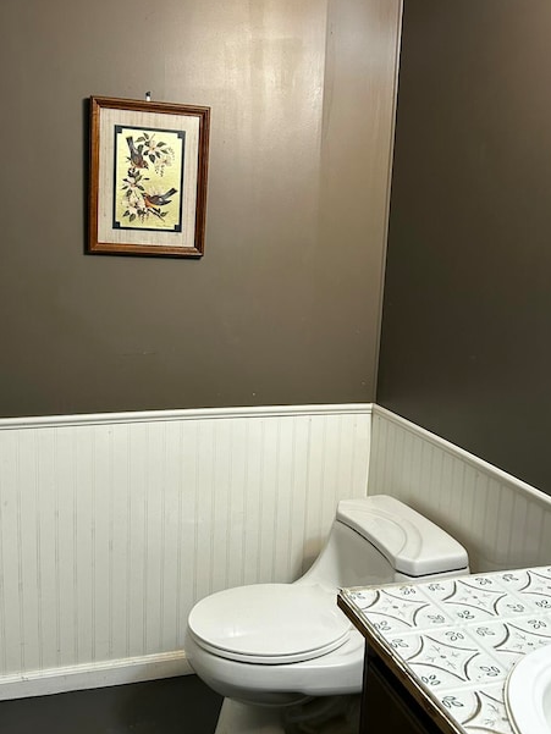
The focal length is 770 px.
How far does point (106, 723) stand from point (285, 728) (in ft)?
1.82

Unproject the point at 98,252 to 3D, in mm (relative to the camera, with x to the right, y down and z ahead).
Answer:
(-523, -339, 2239)

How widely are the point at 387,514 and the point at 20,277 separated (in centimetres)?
128

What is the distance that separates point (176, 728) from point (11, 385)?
1.14 metres

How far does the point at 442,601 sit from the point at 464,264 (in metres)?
1.05

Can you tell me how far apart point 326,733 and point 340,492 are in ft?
2.57

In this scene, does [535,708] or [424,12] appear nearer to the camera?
[535,708]

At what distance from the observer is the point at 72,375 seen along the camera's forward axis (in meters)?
2.29

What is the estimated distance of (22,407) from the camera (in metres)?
2.25

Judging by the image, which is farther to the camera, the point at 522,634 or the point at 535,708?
the point at 522,634

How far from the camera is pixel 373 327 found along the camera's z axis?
8.54 feet

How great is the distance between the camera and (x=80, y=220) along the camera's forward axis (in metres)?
2.22

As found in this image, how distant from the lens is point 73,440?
232 cm

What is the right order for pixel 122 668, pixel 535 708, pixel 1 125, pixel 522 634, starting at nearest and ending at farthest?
pixel 535 708 → pixel 522 634 → pixel 1 125 → pixel 122 668

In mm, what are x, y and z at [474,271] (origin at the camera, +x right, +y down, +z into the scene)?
(539, -258, 2117)

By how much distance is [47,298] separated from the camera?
7.29ft

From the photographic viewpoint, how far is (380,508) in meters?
2.34

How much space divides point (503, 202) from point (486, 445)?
0.64m

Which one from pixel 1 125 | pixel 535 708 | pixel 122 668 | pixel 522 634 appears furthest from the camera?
pixel 122 668

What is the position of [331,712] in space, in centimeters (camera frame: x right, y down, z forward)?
(16, 99, 220)

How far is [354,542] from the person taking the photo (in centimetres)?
228

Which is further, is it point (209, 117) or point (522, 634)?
point (209, 117)

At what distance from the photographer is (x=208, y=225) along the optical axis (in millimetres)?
2353
